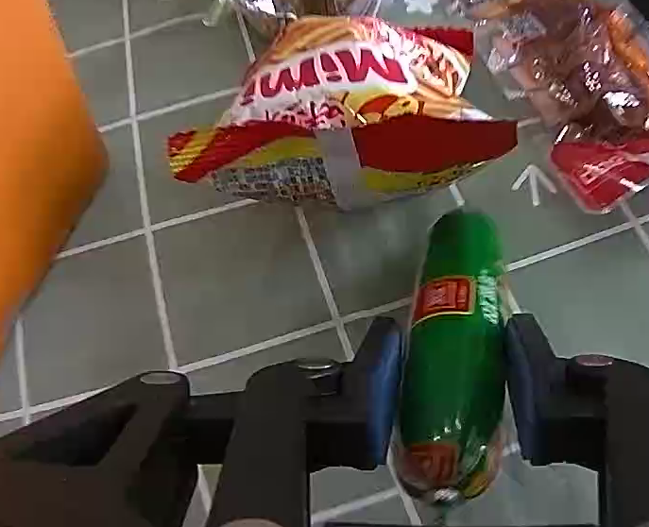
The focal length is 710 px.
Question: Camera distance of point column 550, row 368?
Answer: Estimated at 111 millimetres.

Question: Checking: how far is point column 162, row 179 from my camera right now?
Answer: Roughly 226 millimetres from the viewpoint.

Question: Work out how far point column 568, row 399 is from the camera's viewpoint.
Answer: 99 millimetres or so.

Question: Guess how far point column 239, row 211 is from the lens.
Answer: 216 millimetres or so.

